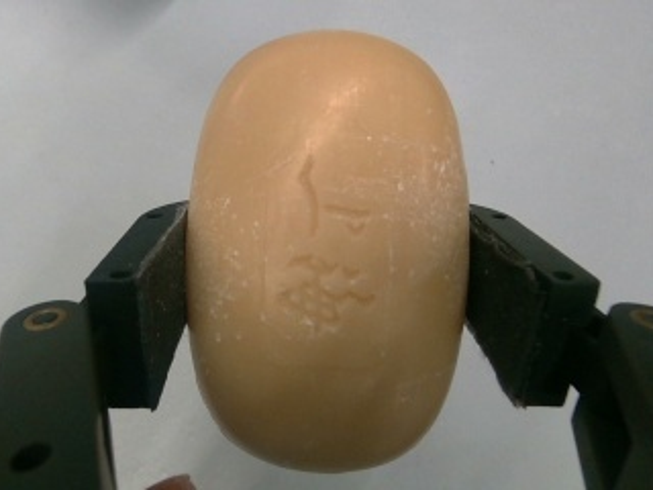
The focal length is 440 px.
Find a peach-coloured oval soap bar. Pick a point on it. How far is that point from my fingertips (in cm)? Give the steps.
Where the fingertips would meet: at (313, 226), depth ≈ 10.8 cm
Peach-coloured oval soap bar: at (327, 235), depth ≈ 7.3 cm
Ahead = object depth - fingertip depth = 7.3 - 10.8 = -3.5 cm
Right of the fingertips ≈ 0.1 cm
Down from the fingertips ≈ 0.3 cm
Total distance = √(ahead² + right² + down²) = √((-3.5)² + 0.1² + 0.3²) = 3.5 cm
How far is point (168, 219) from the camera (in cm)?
9.2
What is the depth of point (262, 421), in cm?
8.1
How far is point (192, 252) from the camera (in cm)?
8.6
